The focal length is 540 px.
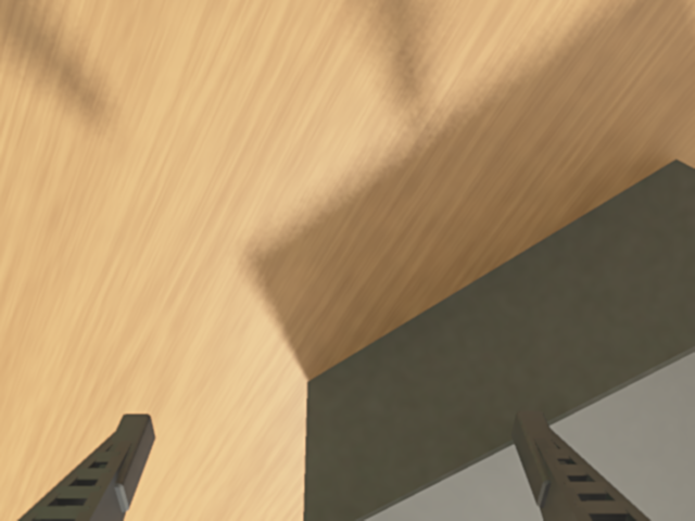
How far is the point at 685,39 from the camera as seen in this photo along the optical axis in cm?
16.4

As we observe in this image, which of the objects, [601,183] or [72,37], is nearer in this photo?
[72,37]

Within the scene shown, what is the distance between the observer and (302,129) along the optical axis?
17.1 cm

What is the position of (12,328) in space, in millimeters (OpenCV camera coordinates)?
(-124, 25, 201)

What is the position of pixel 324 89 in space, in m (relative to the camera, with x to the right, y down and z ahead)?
(-0.007, -0.052, 0.166)

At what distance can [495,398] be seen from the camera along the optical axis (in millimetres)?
152

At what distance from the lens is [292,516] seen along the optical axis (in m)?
0.26

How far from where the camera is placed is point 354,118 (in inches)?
6.71

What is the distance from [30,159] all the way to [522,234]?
16.6cm

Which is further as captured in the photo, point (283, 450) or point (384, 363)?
point (283, 450)

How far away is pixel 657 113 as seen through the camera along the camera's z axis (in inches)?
6.86

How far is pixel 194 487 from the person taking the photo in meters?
0.24

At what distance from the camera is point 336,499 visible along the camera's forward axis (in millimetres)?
161

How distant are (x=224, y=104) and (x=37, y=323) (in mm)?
110

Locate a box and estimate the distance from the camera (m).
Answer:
(526, 347), 0.160 m

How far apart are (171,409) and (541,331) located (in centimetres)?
15.0

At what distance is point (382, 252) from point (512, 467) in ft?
0.27

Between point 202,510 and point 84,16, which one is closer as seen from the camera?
point 84,16
